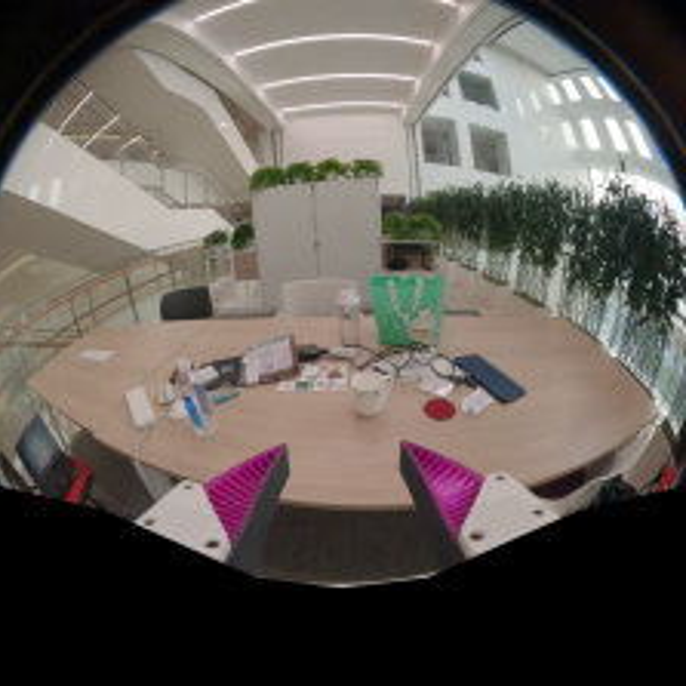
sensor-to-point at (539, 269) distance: 2.44 m
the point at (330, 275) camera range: 3.30 m
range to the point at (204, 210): 4.68 m
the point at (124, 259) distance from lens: 2.75 m
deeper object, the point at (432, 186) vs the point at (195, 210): The point at (432, 186)
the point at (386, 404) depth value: 0.72 m
